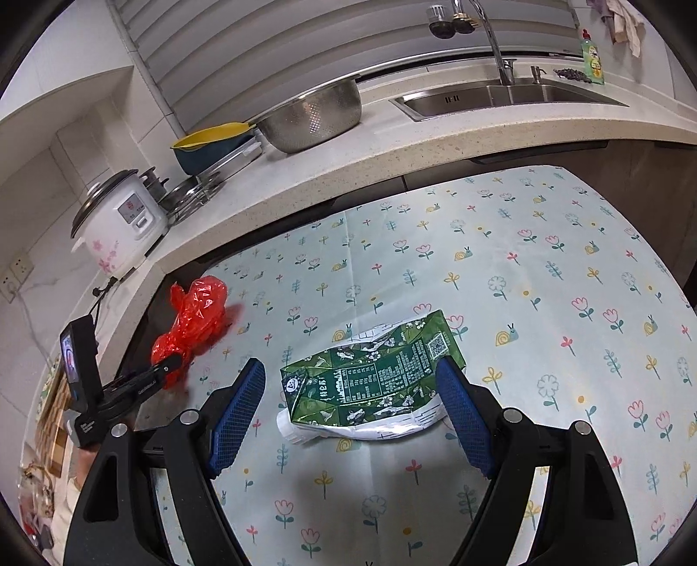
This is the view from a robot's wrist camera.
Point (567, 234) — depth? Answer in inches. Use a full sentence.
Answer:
Point (567, 234) appears at a camera distance of 7.9 inches.
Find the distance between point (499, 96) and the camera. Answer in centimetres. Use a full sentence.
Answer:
Seen from the camera, point (499, 96) lies at a depth of 57.0 centimetres.
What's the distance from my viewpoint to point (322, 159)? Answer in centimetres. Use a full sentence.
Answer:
The camera sees point (322, 159) at a depth of 40.7 centimetres.
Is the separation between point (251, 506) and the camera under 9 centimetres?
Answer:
no
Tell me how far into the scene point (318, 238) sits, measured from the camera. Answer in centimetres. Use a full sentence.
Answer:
The distance from the camera to point (318, 238) is 37.0 centimetres.
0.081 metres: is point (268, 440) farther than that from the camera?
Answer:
yes
